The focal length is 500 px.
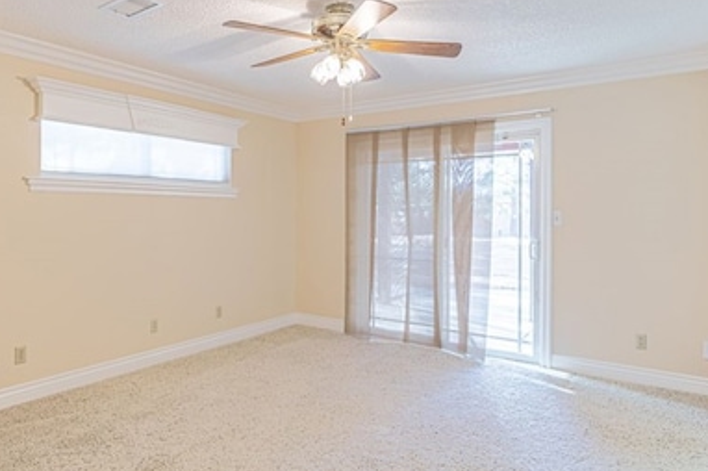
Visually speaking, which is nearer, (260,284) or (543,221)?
(543,221)

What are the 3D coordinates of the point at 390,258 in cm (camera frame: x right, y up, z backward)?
(34, -21, -491)

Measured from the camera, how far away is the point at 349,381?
3745 mm

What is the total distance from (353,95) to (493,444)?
10.3 ft

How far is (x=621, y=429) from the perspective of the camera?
3046mm

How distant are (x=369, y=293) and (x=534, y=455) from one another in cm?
249

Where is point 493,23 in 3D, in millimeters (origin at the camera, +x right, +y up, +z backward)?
(795, 1228, -2864)

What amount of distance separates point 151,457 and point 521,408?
7.36ft

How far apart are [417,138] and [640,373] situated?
2572 millimetres

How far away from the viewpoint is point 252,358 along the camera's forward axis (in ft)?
13.8

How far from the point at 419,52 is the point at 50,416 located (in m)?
3.02

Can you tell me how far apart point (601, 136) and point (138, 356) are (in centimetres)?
400

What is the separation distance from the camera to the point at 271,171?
5126 mm

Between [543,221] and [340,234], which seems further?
[340,234]

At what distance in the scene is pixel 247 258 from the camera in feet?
16.0

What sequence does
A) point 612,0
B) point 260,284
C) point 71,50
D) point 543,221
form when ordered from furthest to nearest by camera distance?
1. point 260,284
2. point 543,221
3. point 71,50
4. point 612,0

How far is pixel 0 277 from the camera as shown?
3.04 metres

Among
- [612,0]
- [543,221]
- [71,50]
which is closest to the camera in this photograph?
[612,0]

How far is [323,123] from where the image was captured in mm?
5231

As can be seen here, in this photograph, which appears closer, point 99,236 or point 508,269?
point 99,236

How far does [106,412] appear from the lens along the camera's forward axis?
3050mm

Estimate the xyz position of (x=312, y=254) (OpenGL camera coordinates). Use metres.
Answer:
(-0.47, -0.20, -5.39)

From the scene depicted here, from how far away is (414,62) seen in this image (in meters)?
3.59
